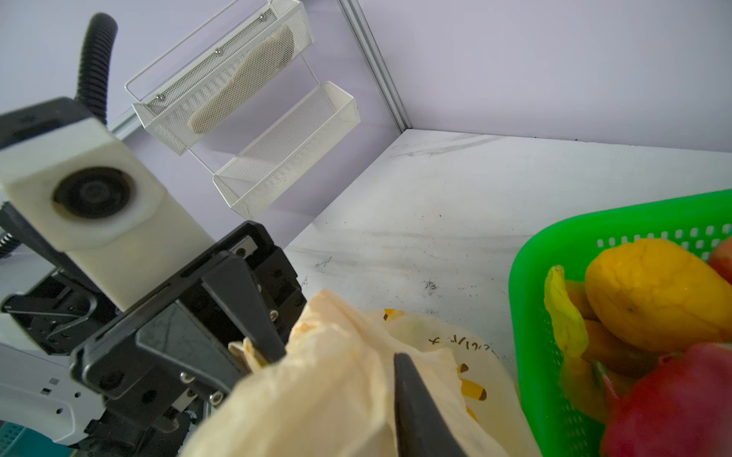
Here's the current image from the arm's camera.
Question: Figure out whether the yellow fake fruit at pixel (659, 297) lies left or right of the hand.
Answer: right

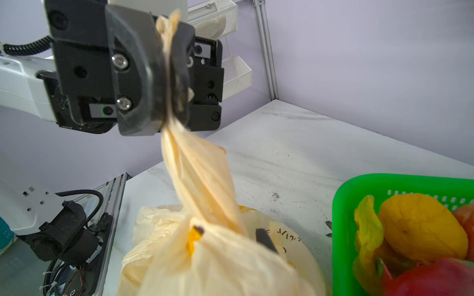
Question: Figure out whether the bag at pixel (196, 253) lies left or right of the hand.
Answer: left

